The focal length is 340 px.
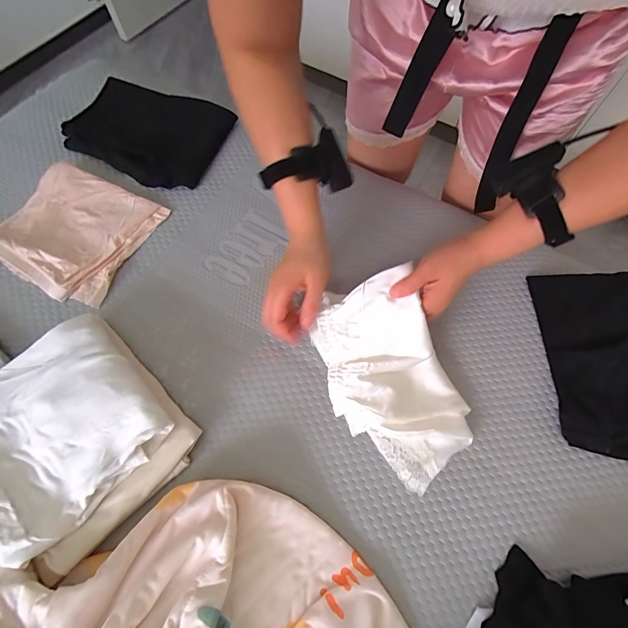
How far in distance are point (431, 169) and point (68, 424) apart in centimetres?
134.7

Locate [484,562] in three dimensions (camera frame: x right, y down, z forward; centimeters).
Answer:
(19.6, 28.5, 37.4)

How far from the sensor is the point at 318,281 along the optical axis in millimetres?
411

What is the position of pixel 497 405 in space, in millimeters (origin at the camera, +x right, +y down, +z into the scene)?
(245, 124, 447)

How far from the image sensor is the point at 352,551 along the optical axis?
0.368 metres

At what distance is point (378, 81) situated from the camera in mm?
518

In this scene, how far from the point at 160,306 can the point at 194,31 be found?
6.089 ft

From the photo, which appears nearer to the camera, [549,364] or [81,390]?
[81,390]

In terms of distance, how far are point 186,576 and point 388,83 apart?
0.663 m

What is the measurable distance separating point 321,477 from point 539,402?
1.005 feet

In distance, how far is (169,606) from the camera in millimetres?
318

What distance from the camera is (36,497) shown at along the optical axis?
349 mm

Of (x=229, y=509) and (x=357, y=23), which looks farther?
(x=357, y=23)

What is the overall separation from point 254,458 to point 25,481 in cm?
23.4

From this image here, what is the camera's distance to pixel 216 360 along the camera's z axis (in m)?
0.462

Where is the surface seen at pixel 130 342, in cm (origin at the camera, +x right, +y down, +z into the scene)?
(-25.2, 4.2, 47.7)

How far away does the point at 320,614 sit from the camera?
0.334m

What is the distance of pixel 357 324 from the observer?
0.426 metres

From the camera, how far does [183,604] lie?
31.2 centimetres

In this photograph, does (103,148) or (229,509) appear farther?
(103,148)

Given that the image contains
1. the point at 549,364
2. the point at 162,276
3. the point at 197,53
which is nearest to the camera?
the point at 549,364

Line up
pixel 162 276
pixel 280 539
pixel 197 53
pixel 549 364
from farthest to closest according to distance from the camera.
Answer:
1. pixel 197 53
2. pixel 162 276
3. pixel 549 364
4. pixel 280 539

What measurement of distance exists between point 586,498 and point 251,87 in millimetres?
609
